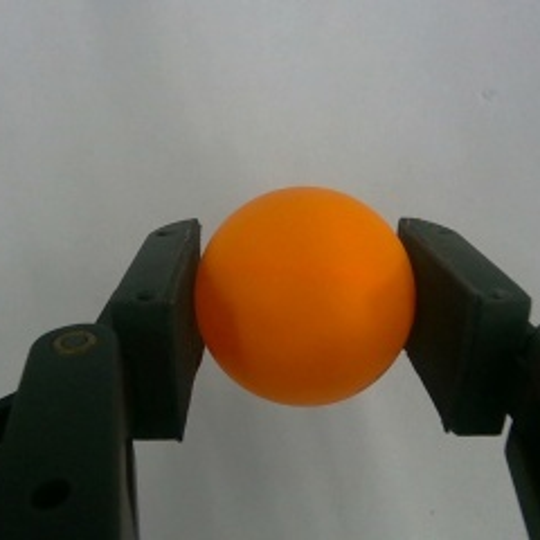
Tell me if the orange ball seen at x=302, y=277 would slide into a 3.4 in opening without touching the sides.
(A) No (B) Yes
Answer: (B) Yes
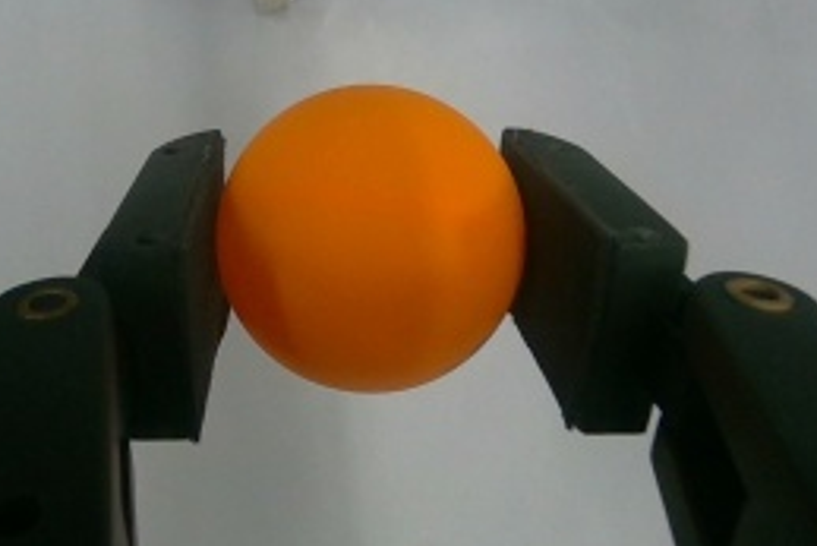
Tell me if the smooth orange ball seen at x=373, y=213 would slide into a 0.8 in opening without touching the sides.
(A) Yes (B) No
Answer: (B) No
